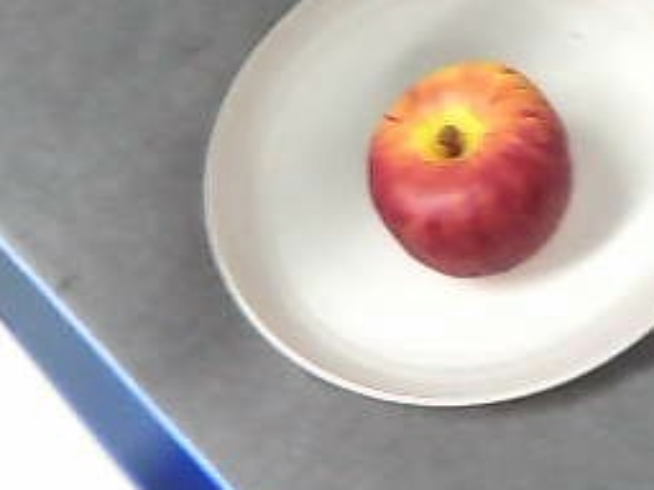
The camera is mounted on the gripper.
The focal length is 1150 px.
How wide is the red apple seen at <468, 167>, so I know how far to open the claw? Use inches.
2.6

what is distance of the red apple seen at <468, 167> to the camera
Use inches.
15.3

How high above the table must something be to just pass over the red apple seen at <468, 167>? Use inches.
2.7

